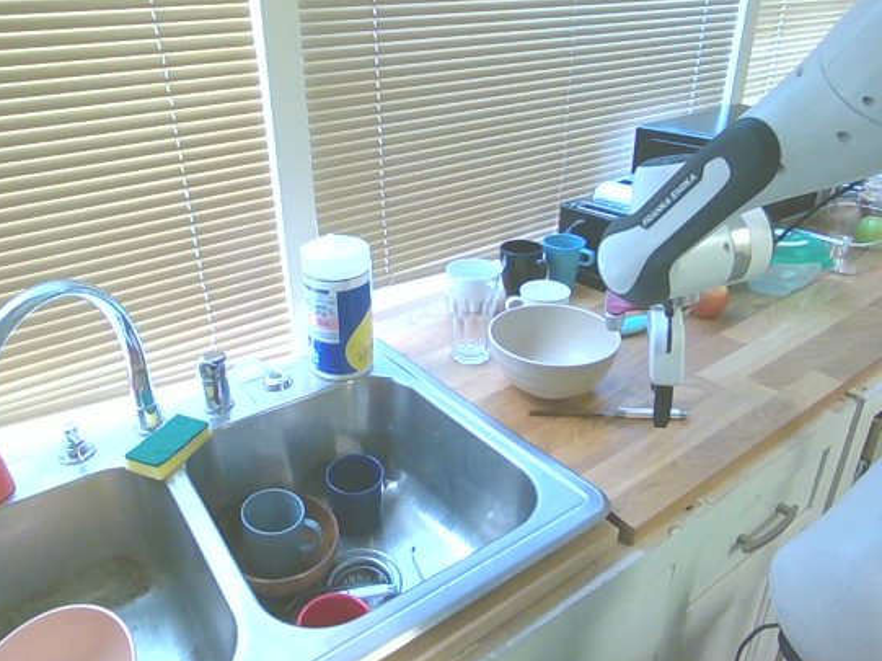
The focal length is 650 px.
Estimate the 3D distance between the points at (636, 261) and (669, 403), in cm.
27.4
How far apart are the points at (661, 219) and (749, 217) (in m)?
0.127
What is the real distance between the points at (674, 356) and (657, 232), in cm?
20.6
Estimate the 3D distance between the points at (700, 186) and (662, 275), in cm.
11.1
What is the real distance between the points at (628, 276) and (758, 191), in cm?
16.1
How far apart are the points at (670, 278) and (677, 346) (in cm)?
13.7
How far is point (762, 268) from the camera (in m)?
0.667
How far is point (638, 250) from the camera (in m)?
0.640
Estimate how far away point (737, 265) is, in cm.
65.7
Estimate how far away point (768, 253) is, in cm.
65.8
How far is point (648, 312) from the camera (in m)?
0.810
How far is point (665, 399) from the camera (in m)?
0.817
